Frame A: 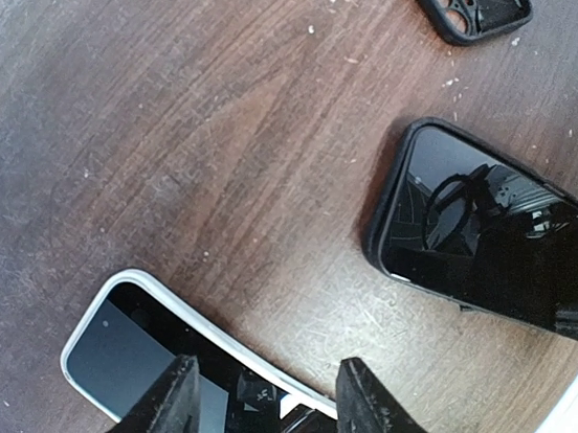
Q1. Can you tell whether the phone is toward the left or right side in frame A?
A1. Right.

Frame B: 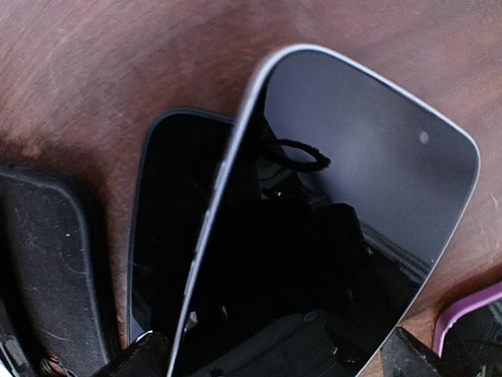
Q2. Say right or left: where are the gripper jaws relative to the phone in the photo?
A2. Left.

